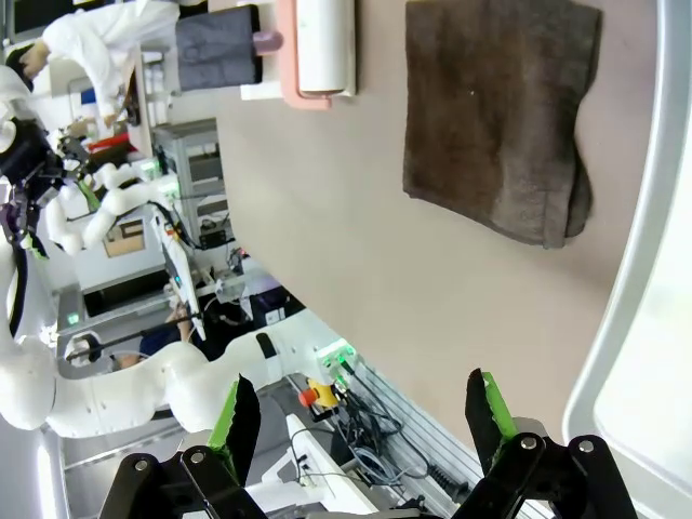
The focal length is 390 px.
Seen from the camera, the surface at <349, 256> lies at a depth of 472mm.
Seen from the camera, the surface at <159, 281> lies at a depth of 5395mm.
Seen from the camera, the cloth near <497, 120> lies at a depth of 238mm.
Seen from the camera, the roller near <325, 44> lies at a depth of 313mm.
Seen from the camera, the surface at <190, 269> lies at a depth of 2163mm.
